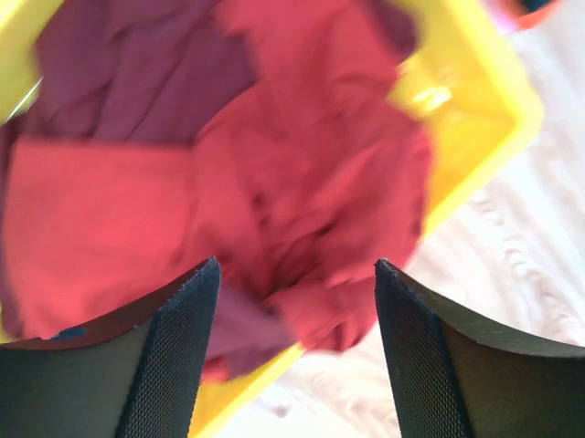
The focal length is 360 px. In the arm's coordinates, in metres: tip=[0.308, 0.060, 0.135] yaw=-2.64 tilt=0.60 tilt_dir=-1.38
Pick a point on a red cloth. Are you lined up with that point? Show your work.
Red cloth: pixel (302, 182)
Where the gripper would land if lowered straight down: (274, 224)
Gap right in the picture ≈ 0.016 m
Gap up in the picture ≈ 0.024 m
Picture right, in the arm's axes = (cos(yaw), sin(yaw)) = (cos(-2.64), sin(-2.64)) = (-0.877, -0.481)
Picture up, in the arm's axes = (-sin(yaw), cos(yaw)) = (0.481, -0.877)
Move = gap right × picture right + gap up × picture up = 0.016 × (-0.877, -0.481) + 0.024 × (0.481, -0.877) = (-0.002, -0.029) m
Goal = tip + move = (0.308, 0.060) + (-0.002, -0.029) = (0.306, 0.031) m
Length of the move = √((-0.002)² + (-0.029)²) = 0.029 m
Lined up (within 0.02 m)? 0.029 ≥ 0.02, so no
